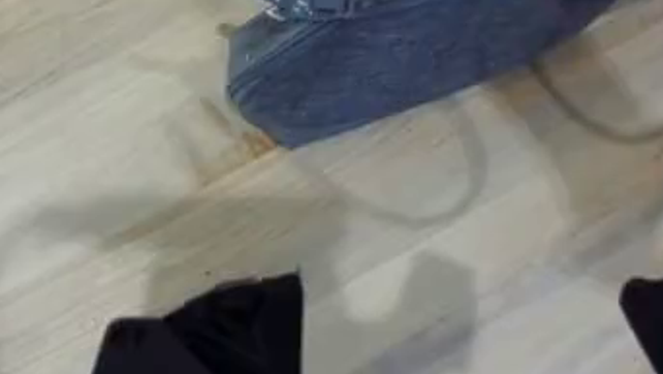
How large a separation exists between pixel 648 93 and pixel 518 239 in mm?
129

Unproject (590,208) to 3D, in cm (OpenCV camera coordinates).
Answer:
(16.2, 1.4, 45.1)

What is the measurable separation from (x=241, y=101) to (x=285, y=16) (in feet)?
0.182

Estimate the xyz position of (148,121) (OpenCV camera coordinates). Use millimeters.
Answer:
(-105, -37, 404)

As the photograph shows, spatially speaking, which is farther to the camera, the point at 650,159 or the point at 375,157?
the point at 650,159

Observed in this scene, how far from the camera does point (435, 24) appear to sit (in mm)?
358

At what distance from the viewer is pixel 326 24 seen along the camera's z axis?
34.0 cm

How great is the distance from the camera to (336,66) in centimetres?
36.2

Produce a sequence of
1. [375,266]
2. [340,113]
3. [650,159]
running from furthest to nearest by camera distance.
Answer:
[650,159] > [375,266] > [340,113]

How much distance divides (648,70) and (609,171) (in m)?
0.071

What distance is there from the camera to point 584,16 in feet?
1.373

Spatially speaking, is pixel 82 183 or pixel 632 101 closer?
pixel 82 183

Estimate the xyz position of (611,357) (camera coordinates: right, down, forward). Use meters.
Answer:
(0.175, 0.107, 0.444)

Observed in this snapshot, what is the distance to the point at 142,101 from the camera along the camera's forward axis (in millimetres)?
405

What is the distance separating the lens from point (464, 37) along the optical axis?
380 mm

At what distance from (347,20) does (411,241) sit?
14.7 cm

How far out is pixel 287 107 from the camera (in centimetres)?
38.0

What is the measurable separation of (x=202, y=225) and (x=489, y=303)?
180 millimetres

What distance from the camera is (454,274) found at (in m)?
0.430

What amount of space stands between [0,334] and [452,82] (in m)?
0.288

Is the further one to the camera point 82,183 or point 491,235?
point 491,235

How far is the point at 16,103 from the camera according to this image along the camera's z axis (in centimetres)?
39.1

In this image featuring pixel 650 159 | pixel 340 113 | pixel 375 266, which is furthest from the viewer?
pixel 650 159
